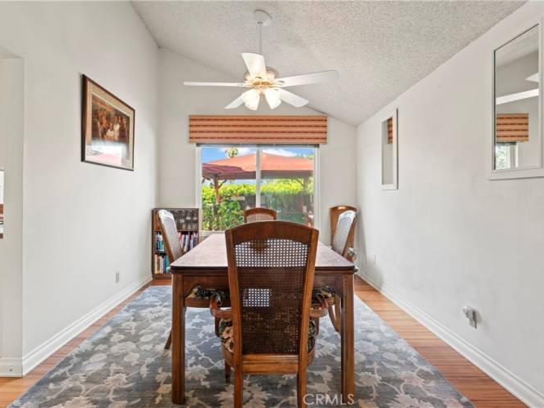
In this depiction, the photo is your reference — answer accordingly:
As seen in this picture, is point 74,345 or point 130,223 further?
point 130,223

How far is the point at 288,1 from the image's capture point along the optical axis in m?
2.46

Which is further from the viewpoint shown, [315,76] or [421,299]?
[421,299]

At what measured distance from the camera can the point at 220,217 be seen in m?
4.60

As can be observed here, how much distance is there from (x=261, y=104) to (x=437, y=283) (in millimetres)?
3327

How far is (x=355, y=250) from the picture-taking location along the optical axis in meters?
4.44

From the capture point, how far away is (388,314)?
9.53 feet

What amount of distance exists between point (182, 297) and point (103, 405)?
0.71 metres

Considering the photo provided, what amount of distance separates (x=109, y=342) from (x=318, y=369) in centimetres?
159

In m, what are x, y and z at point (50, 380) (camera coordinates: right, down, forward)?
(-1.35, 1.07, 1.69)

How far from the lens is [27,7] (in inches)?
70.9

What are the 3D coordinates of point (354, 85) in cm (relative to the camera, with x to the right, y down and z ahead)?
(93, -135, 335)

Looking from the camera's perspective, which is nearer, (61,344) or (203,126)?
(61,344)

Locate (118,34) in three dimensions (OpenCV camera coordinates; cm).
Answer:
(-167, -184, 305)

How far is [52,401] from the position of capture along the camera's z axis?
1517 mm

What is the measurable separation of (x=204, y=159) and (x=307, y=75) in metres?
2.75

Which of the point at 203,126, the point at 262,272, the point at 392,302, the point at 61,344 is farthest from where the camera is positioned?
the point at 203,126

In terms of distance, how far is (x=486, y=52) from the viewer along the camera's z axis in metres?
1.98

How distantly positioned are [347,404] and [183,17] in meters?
3.98

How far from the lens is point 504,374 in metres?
1.80

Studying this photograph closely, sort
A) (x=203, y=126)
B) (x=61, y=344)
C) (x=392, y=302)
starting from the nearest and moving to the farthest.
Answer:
1. (x=61, y=344)
2. (x=392, y=302)
3. (x=203, y=126)

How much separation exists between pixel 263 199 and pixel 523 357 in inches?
136

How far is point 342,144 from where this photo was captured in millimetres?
4661
